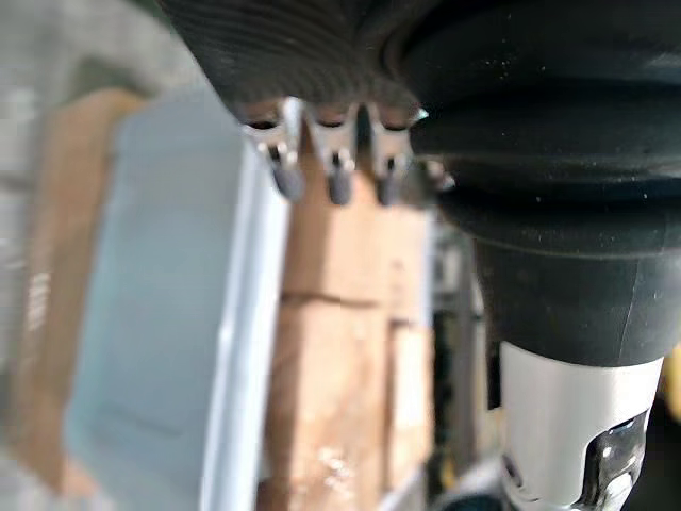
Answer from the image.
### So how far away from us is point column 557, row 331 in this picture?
0.064 meters

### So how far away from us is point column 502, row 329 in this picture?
0.076 meters

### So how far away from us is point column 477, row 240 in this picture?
0.070 meters

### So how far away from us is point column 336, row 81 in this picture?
0.085 meters

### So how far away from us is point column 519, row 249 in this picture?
0.060 meters

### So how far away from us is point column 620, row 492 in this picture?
0.079 meters

